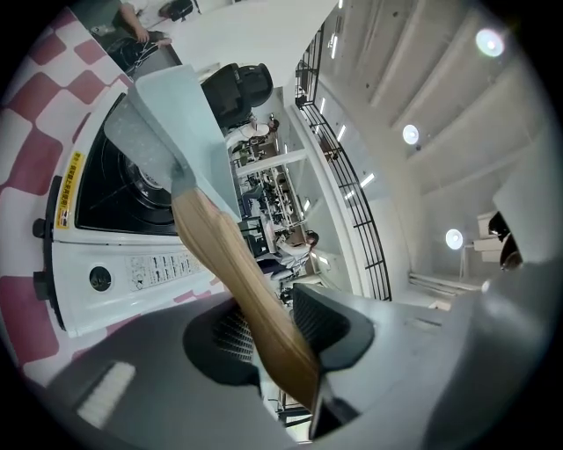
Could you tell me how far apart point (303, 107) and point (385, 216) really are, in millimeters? Best guess: 5496 mm.
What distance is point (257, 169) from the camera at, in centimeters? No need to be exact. I'd say 388 cm.
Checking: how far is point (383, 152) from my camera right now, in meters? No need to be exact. Roughly 3.97 m from the viewpoint.
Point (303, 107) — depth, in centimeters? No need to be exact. Roughly 465 cm from the viewpoint.
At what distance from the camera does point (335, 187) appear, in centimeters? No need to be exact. It's roughly 357 cm from the lens.
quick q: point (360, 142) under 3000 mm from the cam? No
